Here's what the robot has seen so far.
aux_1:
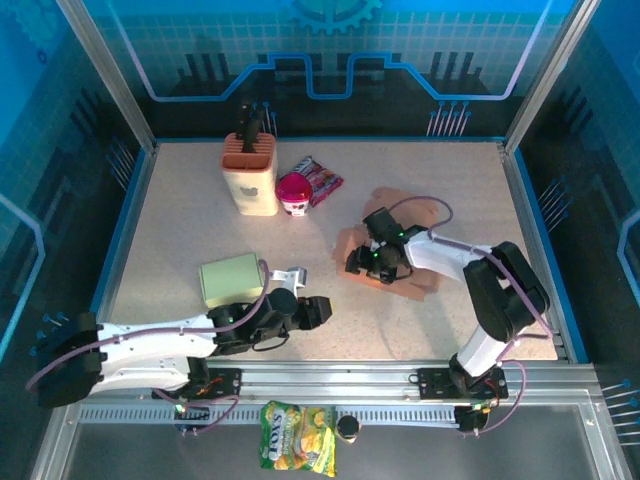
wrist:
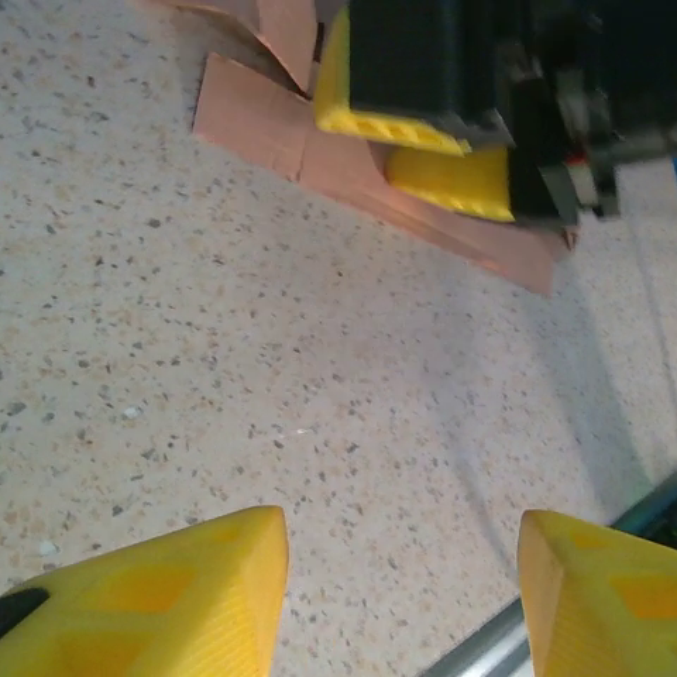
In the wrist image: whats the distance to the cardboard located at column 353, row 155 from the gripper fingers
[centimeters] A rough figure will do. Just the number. 20
